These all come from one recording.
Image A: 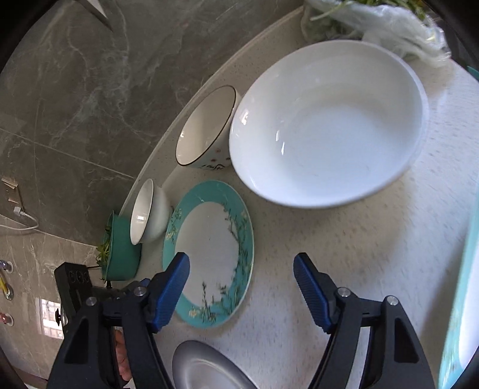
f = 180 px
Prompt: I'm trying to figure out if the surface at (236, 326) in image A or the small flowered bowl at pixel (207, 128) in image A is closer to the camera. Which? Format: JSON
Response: {"value": "surface at (236, 326) in image A"}

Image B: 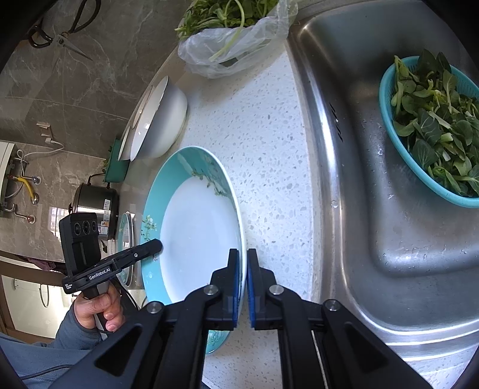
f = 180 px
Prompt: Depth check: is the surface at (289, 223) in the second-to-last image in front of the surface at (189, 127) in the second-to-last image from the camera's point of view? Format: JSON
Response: {"value": true}

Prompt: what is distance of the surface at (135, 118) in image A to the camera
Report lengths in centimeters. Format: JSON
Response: {"value_cm": 26.6}

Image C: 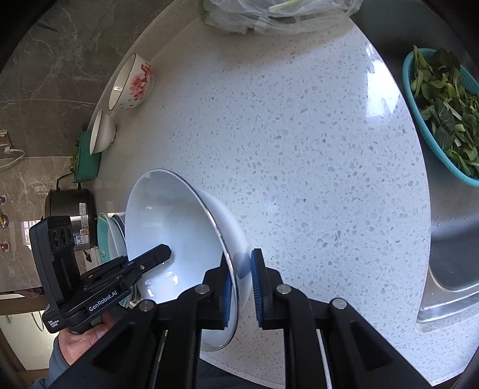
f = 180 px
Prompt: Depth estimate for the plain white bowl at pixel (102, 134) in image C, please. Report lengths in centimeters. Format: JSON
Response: {"value_cm": 30.3}

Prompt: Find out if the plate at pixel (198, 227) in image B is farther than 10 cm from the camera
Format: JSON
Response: {"value": true}

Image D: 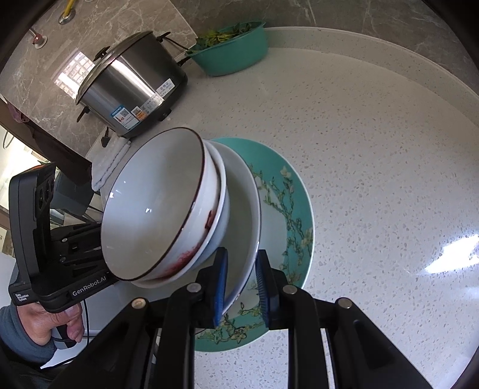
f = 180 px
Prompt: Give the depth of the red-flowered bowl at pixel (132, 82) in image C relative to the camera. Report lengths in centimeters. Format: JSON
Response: {"value_cm": 20.1}

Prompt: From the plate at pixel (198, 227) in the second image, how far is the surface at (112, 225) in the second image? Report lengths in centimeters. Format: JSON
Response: {"value_cm": 68.8}

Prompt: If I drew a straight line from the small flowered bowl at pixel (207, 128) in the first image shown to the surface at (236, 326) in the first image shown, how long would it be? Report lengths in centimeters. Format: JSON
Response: {"value_cm": 26.6}

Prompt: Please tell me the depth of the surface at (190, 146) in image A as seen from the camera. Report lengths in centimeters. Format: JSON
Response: {"value_cm": 23.8}

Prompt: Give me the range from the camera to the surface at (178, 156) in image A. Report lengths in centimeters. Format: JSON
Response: {"value_cm": 22.2}

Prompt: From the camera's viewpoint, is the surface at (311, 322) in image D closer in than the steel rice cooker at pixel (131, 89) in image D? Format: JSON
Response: {"value": true}

